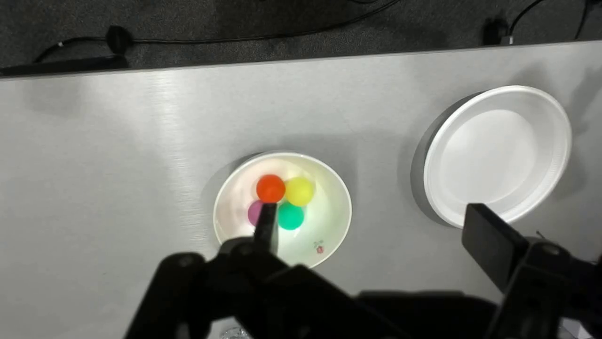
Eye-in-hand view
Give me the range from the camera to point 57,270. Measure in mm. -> around 509 mm
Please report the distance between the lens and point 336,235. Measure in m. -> around 0.466 m
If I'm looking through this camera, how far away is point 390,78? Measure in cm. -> around 46.6 cm
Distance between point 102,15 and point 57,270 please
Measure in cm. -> around 79.0 cm
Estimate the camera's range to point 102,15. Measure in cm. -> around 98.9 cm
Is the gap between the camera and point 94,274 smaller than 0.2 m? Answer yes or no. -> no
